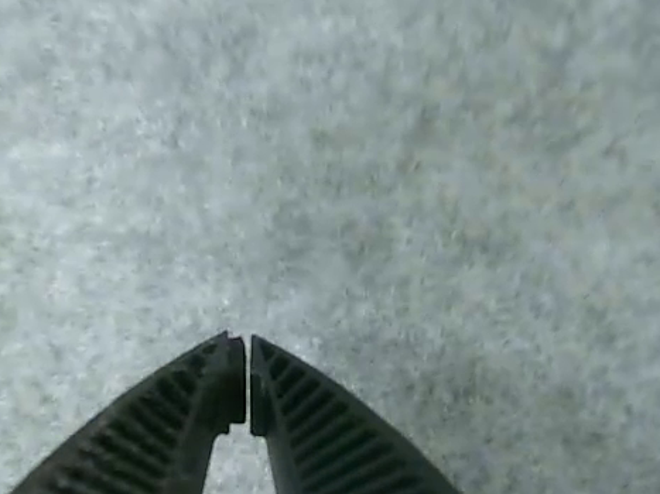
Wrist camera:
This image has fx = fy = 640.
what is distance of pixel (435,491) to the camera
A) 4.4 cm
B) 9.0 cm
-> B)
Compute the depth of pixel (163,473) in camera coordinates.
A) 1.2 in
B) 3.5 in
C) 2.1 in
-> B)
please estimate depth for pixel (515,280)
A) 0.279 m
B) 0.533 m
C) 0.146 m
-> C)
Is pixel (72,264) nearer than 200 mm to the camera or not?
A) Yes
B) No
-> A)
